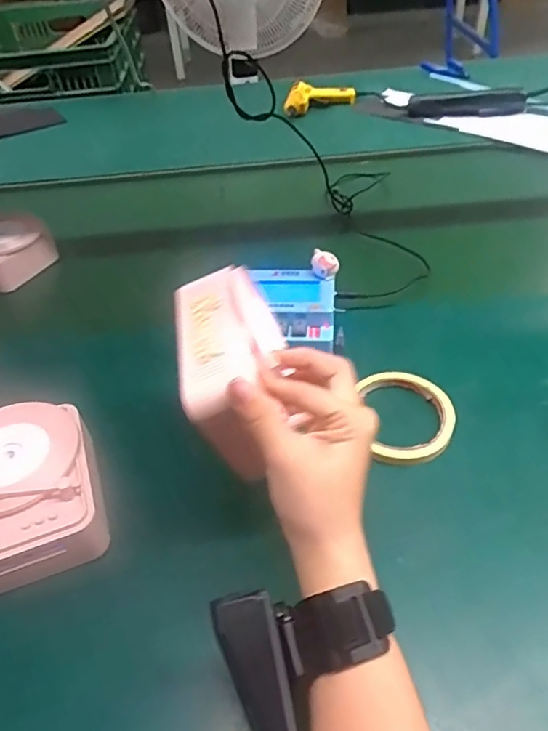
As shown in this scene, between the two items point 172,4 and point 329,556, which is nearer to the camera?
point 329,556

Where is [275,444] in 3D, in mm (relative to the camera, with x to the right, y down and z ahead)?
(1, 43, 295)

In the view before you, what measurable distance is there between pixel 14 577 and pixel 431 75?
3.886ft

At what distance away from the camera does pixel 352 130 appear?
3.168 ft

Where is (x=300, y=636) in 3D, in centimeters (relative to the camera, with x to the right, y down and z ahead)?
(1.4, 14.0, 28.3)

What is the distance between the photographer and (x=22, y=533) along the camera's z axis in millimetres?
369

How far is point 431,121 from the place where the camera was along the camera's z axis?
3.133 feet

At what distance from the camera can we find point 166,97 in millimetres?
1107

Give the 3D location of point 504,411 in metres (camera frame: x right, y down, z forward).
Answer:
(0.197, 0.039, 0.468)

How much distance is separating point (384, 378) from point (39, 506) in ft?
0.98

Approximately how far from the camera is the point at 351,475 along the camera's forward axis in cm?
29.8

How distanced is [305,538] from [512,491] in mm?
211

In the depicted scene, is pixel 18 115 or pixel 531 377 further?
pixel 18 115

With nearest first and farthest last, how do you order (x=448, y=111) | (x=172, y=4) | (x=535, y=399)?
1. (x=535, y=399)
2. (x=448, y=111)
3. (x=172, y=4)

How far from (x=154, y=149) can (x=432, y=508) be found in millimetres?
974

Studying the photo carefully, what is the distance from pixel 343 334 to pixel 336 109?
2.158 feet

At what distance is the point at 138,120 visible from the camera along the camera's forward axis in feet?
3.61

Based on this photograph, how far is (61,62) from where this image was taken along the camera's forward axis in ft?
4.22

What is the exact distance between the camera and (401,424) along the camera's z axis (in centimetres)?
47.6

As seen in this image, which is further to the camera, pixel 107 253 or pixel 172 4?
pixel 172 4

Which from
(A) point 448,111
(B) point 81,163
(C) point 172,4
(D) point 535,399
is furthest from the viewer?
(C) point 172,4

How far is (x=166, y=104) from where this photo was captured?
1100mm

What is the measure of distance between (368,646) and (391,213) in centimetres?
61.5
